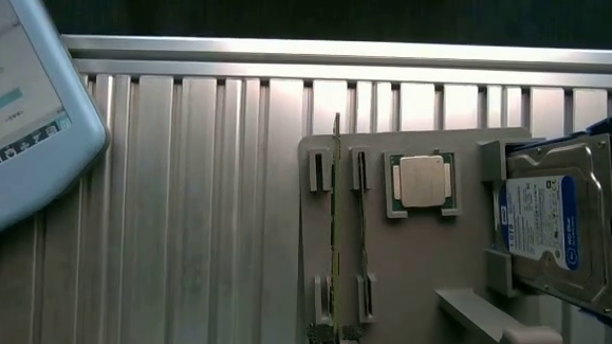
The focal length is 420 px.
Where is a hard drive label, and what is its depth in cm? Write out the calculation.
Location: (537, 205)
Endpoints: (536, 176), (540, 260)
Size in the image = √((540 − 536)² + (260 − 176)²) = 84 px
Physical size ≈ 5.9 cm
Depth = focal length × physical size ÷ size in the image = 420 × 5.9 ÷ 84 = 29.5 cm
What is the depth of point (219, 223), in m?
0.375
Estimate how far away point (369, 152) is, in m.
0.347
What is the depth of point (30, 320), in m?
0.368
